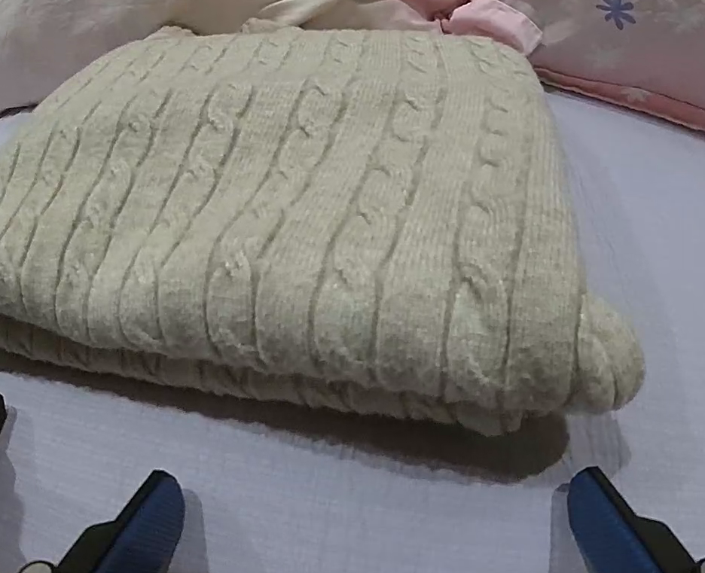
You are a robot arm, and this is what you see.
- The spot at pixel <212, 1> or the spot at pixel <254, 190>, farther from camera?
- I think the spot at pixel <212, 1>.
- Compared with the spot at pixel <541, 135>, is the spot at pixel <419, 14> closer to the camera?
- no
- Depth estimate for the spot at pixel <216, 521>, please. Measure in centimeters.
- That's 11.2 centimeters.
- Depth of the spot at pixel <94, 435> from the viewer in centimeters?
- Depth: 12.8 centimeters.
